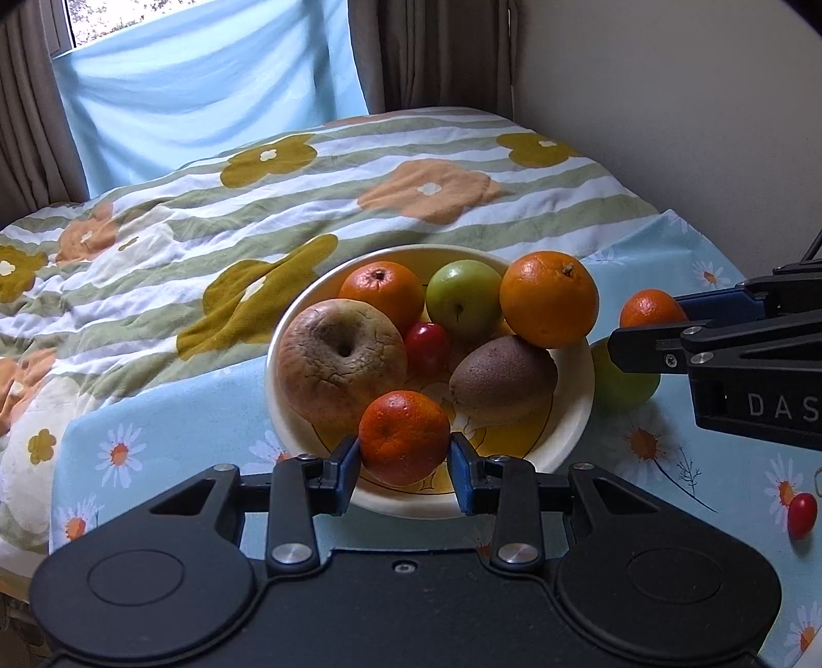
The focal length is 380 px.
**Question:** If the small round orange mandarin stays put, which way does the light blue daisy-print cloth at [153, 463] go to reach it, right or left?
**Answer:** right

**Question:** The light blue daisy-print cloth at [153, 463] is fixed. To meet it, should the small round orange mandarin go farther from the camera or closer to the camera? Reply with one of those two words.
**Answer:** farther

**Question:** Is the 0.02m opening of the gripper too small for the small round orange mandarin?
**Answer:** yes

